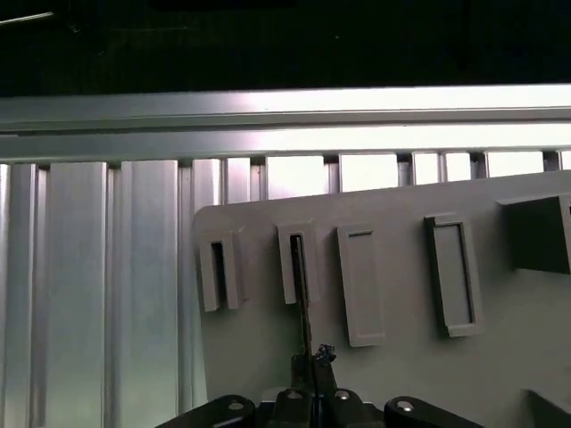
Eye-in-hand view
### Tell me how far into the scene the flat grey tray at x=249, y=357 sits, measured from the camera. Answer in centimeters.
17.8 centimeters

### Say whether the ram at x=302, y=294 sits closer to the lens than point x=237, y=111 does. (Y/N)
Y

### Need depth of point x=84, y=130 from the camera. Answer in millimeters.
189 millimeters

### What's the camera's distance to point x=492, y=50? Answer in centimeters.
97.6 centimeters

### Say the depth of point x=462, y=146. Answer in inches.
7.4 inches

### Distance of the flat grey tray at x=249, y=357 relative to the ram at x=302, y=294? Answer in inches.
1.8 inches

